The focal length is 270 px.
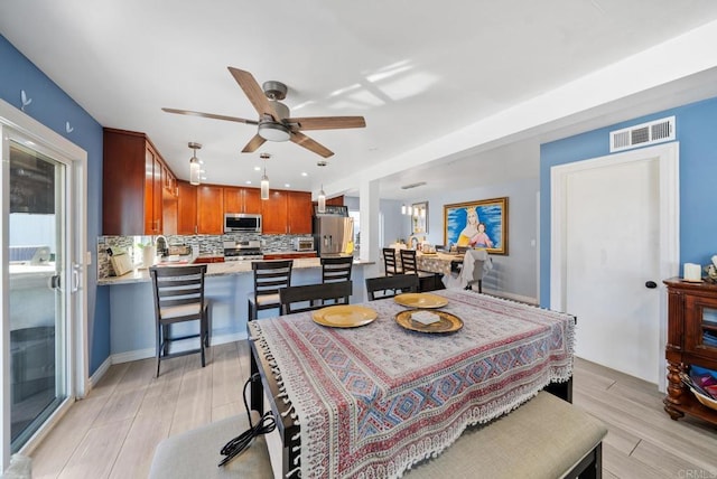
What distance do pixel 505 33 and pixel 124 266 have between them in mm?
3712

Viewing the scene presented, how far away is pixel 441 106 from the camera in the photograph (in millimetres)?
2174

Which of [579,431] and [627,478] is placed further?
[627,478]

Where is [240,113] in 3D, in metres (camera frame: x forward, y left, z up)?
(2.28, 0.99, 1.06)

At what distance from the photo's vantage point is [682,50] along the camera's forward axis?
1.44 metres

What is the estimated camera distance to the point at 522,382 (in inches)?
46.0

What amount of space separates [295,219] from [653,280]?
18.6ft

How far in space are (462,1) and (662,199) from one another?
2301 mm

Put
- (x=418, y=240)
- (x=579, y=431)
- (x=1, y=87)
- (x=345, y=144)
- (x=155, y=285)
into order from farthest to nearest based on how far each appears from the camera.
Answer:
(x=418, y=240) → (x=345, y=144) → (x=155, y=285) → (x=1, y=87) → (x=579, y=431)

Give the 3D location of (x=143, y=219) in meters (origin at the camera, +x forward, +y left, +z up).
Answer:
(2.76, 2.18, 0.20)

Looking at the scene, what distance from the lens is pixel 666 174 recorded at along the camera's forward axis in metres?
2.12

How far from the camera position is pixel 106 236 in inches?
103

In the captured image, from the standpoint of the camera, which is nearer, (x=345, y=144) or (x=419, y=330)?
(x=419, y=330)

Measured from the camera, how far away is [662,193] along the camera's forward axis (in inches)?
84.8

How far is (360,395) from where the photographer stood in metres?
0.75

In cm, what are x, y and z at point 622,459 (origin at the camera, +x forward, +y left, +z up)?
(156, -152, -126)

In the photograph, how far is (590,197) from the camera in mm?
2670

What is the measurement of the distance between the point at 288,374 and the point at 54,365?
7.58ft

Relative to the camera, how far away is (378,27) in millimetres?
1340

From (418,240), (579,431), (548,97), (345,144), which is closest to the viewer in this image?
(579,431)

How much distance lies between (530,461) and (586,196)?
2.70 m

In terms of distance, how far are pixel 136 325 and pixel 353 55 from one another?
10.3ft

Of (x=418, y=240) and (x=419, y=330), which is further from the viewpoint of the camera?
(x=418, y=240)
